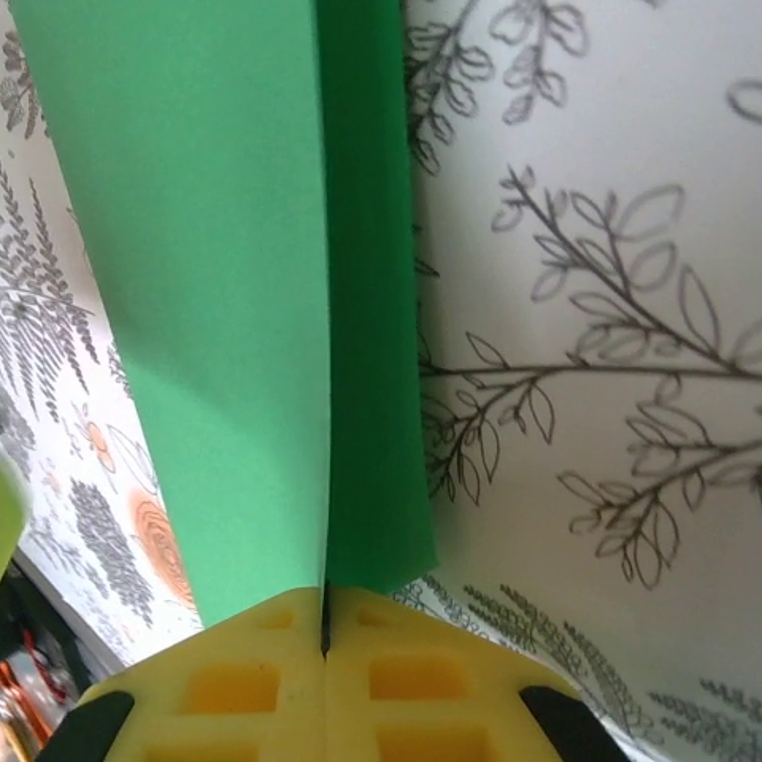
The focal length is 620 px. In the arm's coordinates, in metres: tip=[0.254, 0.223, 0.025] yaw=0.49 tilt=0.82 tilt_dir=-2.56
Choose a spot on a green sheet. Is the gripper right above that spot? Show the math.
Green sheet: pixel (265, 326)
Going straight down, the gripper lands at: (366, 584)
Offset right in the picture ≈ -0.020 m
Offset up in the picture ≈ 0.039 m
Picture right, in the arm's axes = (cos(yaw), sin(yaw)) = (cos(0.49), sin(0.49)) = (0.882, 0.471)
Picture up, in the arm's axes = (-sin(yaw), cos(yaw)) = (-0.471, 0.882)
Move = offset right · picture right + offset up · picture up = -0.020 · (0.882, 0.471) + 0.039 · (-0.471, 0.882) = (-0.036, 0.025) m
Target = tip + move = (0.254, 0.223) + (-0.036, 0.025) = (0.218, 0.248) m
Length of the move = √((-0.036)² + 0.025²) = 0.044 m
Lined up (within 0.02 m)? 0.044 ≥ 0.02, so no
